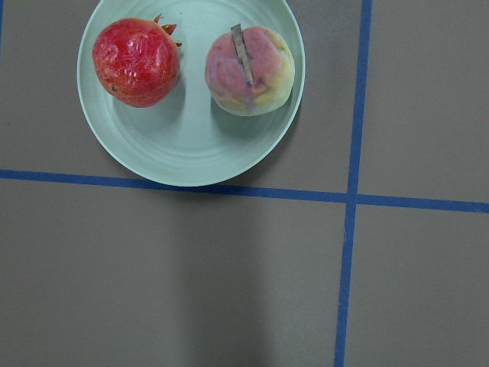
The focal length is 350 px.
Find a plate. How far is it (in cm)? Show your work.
Location: (179, 141)
Edge pixels: (79, 93), (301, 93)
Size in pixels = 301 − 79 = 222 px
Physical size ≈ 22.5 cm
Depth = focal length × physical size ÷ size in pixels = 350 × 22.5 ÷ 222 = 35.5 cm
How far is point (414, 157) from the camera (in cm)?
35.7
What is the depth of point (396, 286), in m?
0.362
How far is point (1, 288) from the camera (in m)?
0.406
